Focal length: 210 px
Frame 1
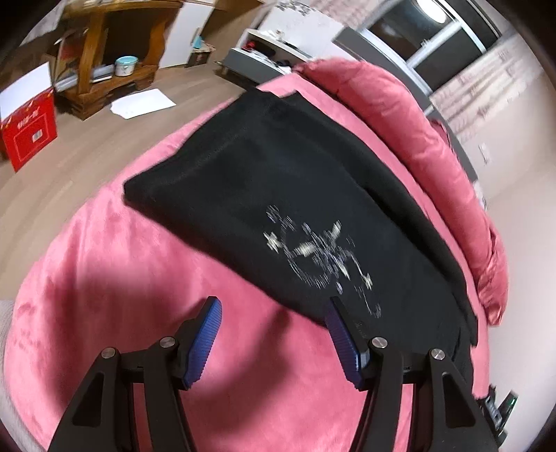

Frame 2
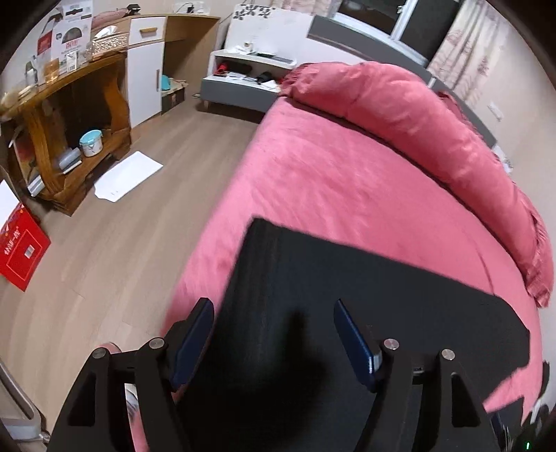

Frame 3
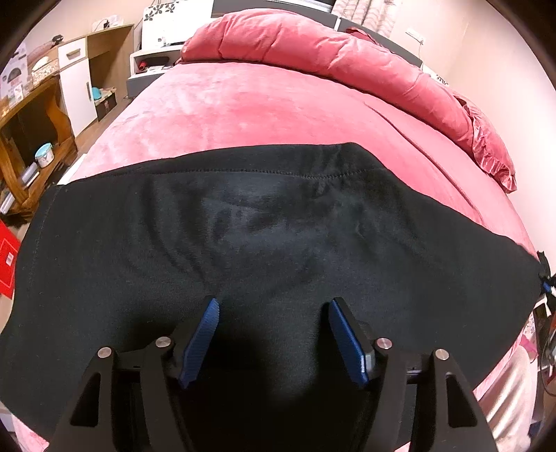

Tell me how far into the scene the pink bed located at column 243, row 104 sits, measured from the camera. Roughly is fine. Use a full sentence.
The pink bed located at column 243, row 104 lies at roughly 26 centimeters from the camera.
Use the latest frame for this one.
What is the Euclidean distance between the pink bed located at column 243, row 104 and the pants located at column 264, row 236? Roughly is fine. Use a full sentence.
The distance of the pink bed located at column 243, row 104 from the pants located at column 264, row 236 is about 24 centimeters.
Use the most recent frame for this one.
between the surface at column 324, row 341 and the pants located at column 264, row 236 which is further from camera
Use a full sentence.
Between the surface at column 324, row 341 and the pants located at column 264, row 236, the object deeper in the scene is the pants located at column 264, row 236.
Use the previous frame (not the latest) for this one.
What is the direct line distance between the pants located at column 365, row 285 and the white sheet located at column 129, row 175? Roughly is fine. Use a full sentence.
The pants located at column 365, row 285 and the white sheet located at column 129, row 175 sit about 101 centimeters from each other.
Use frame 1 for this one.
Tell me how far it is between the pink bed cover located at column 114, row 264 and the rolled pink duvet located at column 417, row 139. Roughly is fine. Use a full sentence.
The distance separating the pink bed cover located at column 114, row 264 and the rolled pink duvet located at column 417, row 139 is roughly 75 centimeters.
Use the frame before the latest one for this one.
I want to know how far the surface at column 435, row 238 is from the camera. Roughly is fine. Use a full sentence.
Looking through the camera, the surface at column 435, row 238 is about 27 centimeters away.
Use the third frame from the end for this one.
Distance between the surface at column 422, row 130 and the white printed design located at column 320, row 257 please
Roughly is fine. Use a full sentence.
The Euclidean distance from the surface at column 422, row 130 to the white printed design located at column 320, row 257 measures 65 centimeters.
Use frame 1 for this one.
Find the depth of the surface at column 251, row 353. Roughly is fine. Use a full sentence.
From the look of it, the surface at column 251, row 353 is 12 centimeters from the camera.
